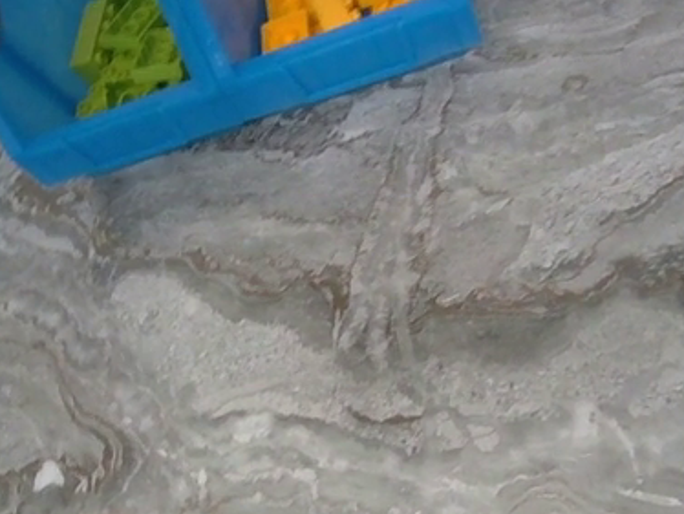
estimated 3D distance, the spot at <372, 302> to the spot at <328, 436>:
75 millimeters
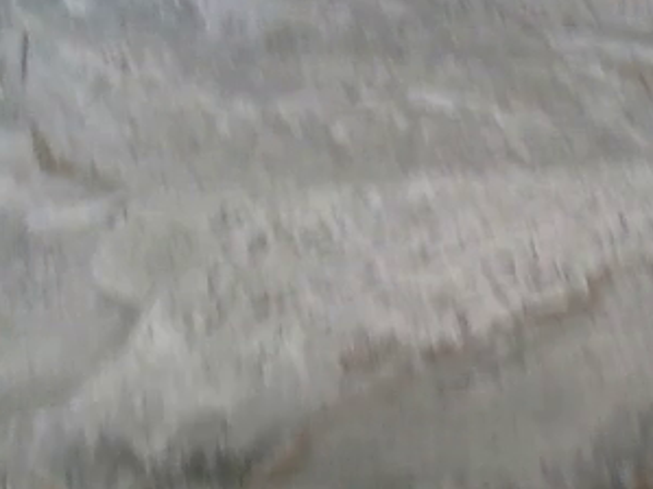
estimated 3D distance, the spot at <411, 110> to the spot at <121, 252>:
62 millimeters
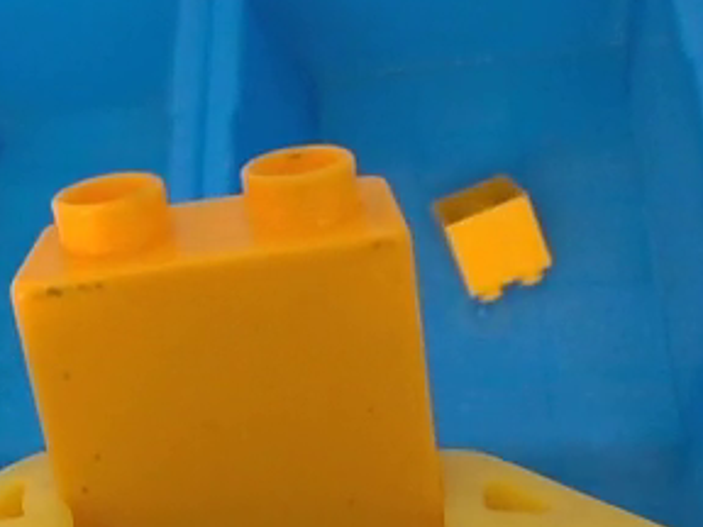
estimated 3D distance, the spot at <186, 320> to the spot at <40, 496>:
24 millimeters
